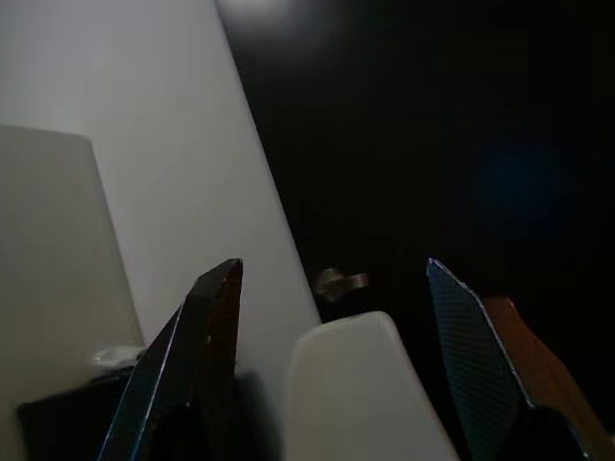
(1) Depth check: which is nearer the camera, pixel column 225, row 49 or pixel column 316, row 28? Format: JSON
Solution: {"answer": "pixel column 316, row 28"}
(2) how about pixel column 289, row 429, is it farther than 2000 mm from the camera
Format: JSON
Solution: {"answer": false}
(3) For this image, determine the depth of pixel column 288, row 209. [mm] Format: JSON
Solution: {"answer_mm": 965}
(4) Next, the distance between pixel column 316, row 28 and pixel column 337, row 349. [mm] Format: JSON
Solution: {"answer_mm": 666}
